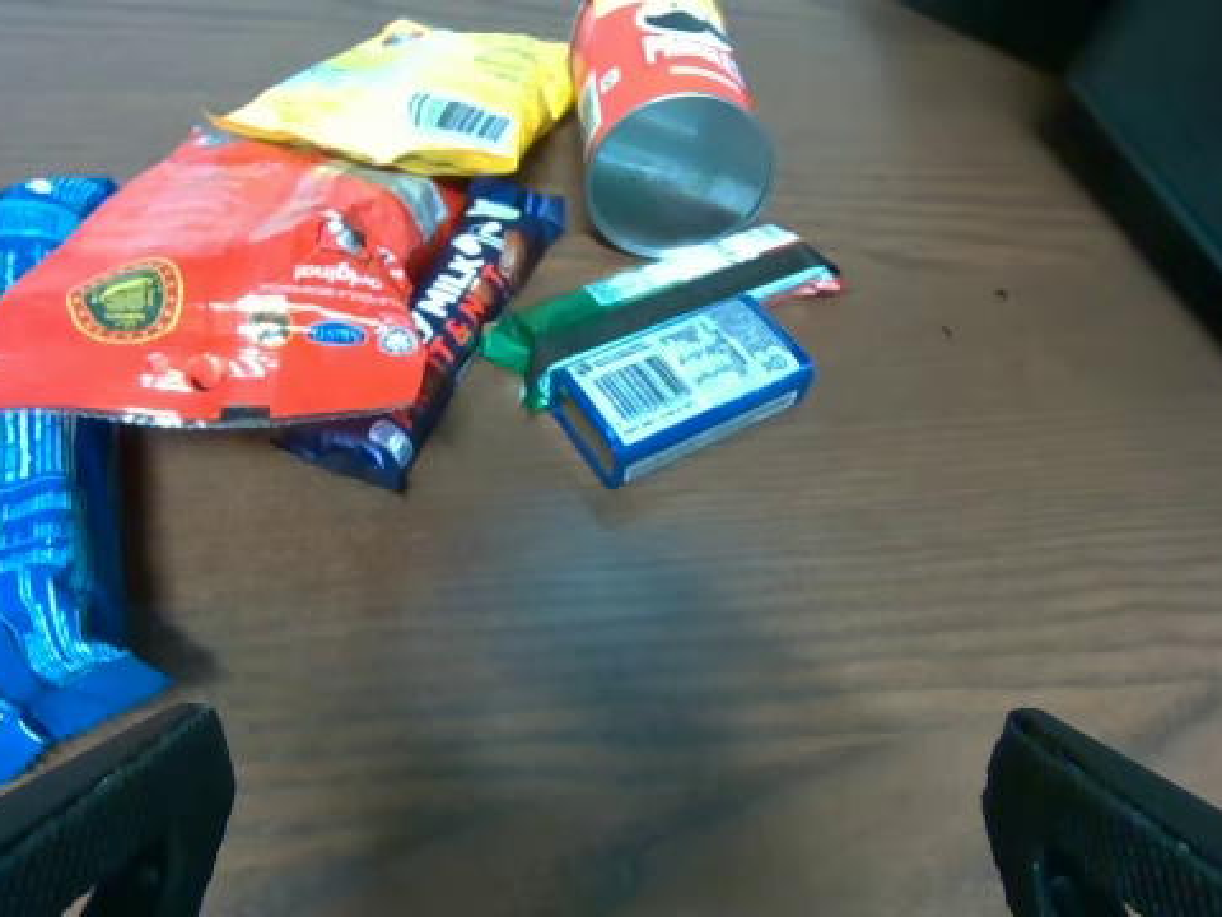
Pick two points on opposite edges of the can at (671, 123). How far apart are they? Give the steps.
Actual size ~ 5.8 cm
Opposite edges: (584, 132), (754, 115)
Apparent size = sqrt((754 - 584)**2 + (132 - 115)**2) = 171 px
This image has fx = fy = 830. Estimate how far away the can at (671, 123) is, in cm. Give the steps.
Distance = focal length * actual size / apparent size = 830 * 5.8 / 171 = 28.2 cm
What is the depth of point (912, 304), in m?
0.32
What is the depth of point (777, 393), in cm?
26.3
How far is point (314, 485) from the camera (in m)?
0.25
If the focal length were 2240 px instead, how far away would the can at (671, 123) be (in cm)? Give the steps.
Distance = focal length * actual size / apparent size = 2240 * 5.8 / 171 = 76.0 cm
